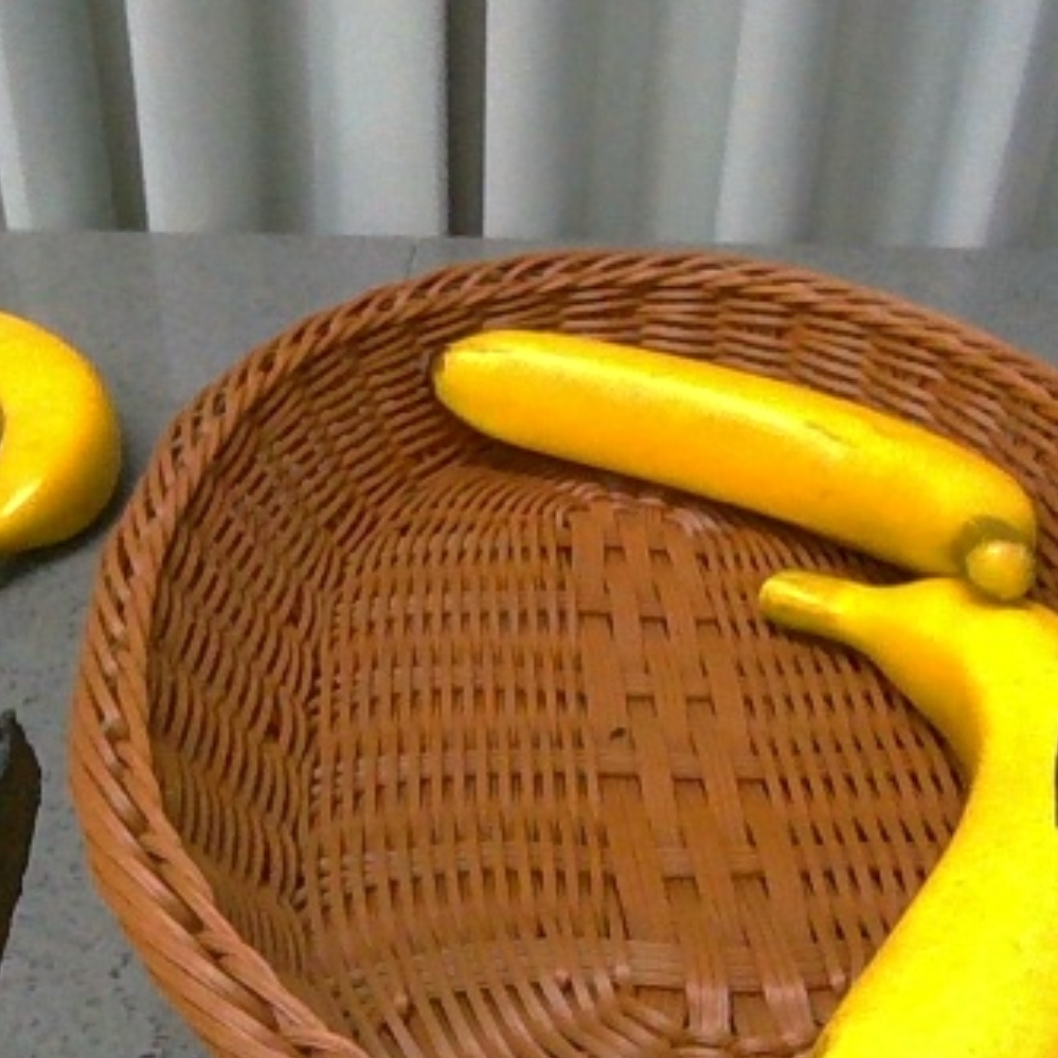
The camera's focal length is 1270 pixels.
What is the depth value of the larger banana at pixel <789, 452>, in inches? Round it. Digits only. 14
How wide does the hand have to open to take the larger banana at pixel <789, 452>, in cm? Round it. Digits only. 4
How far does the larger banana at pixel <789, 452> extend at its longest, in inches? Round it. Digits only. 7
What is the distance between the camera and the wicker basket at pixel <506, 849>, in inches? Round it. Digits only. 11
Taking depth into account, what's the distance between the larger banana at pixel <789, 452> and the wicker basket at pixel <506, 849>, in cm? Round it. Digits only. 15
